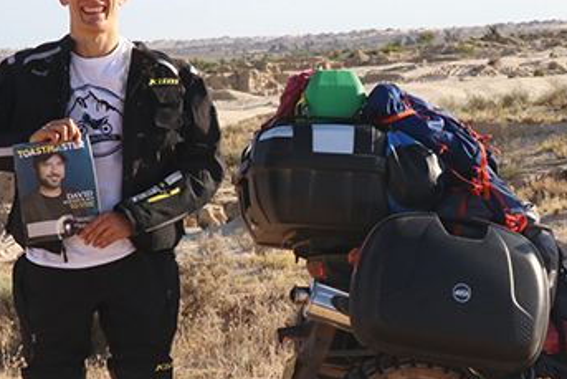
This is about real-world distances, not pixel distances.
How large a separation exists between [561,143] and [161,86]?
19.9 metres

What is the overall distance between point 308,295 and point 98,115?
1.00 metres

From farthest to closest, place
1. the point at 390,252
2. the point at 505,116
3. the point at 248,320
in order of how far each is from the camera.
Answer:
the point at 505,116 > the point at 248,320 > the point at 390,252

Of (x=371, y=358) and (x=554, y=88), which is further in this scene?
(x=554, y=88)

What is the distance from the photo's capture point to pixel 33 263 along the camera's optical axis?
156 inches

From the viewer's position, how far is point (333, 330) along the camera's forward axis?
405 centimetres

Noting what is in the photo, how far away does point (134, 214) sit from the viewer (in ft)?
12.5

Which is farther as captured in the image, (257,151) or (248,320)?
(248,320)

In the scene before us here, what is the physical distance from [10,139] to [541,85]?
1369 inches

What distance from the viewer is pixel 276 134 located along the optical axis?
397 centimetres

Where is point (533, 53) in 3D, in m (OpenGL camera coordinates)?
(14.03, 7.64, -60.70)

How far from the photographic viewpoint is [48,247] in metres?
3.83

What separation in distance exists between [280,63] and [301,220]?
57735 millimetres

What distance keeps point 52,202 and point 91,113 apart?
1.36 feet

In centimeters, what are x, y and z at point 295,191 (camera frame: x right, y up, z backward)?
(4, -1, -391)

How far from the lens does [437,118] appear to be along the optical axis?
13.3 ft

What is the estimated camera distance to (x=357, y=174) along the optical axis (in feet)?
12.9

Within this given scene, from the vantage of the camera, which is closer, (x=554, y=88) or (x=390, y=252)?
(x=390, y=252)

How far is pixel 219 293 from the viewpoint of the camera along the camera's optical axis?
38.4 ft

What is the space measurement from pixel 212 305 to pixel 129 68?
7.68m

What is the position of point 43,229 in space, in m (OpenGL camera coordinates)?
(-0.81, -0.14, -3.79)

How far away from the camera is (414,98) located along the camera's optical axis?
417cm

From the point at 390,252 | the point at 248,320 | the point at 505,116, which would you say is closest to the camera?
the point at 390,252
